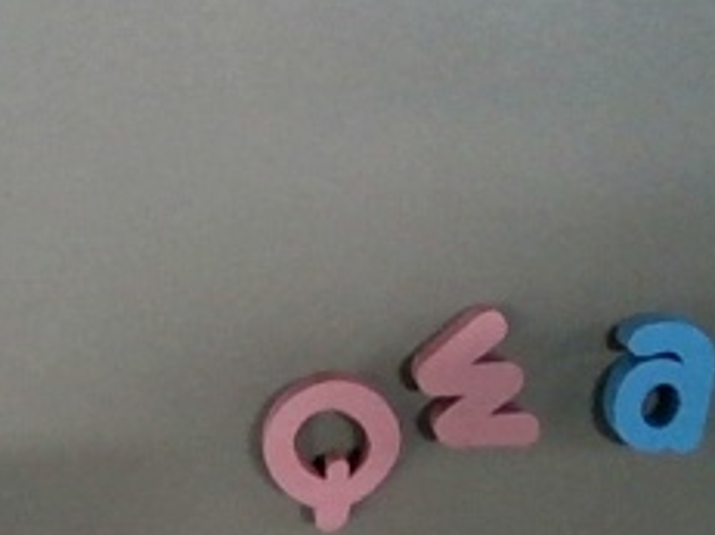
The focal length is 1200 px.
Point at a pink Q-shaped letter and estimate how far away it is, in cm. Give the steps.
Location: (329, 487)
Edges: (280, 393), (377, 489)
Size in pixels = √((377 - 280)² + (489 - 393)²) = 136 px
Actual size ≈ 3.4 cm
Distance from the camera = focal length × actual size / size in pixels = 1200 × 3.4 / 136 = 30.0 cm
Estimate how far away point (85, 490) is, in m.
0.29
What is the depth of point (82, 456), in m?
0.29
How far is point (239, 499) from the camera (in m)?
0.30
